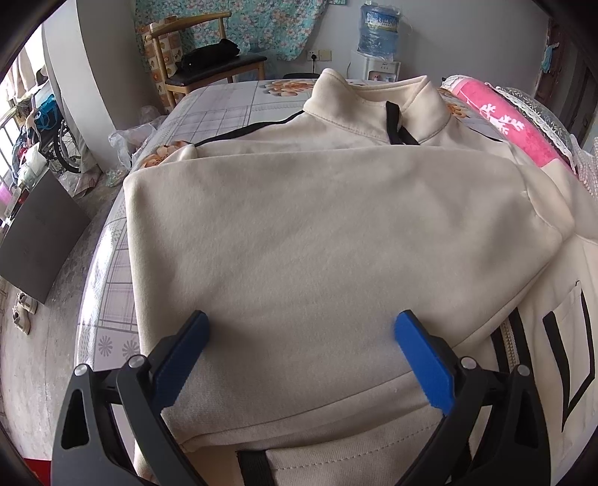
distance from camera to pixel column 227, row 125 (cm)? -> 23.4 centimetres
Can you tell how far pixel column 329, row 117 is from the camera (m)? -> 0.191 metres
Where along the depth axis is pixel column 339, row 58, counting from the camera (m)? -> 1.161 metres
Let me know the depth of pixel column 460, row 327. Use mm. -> 97 millimetres
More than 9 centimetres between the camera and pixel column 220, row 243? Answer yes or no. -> yes
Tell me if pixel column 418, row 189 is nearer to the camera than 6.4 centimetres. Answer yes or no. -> no
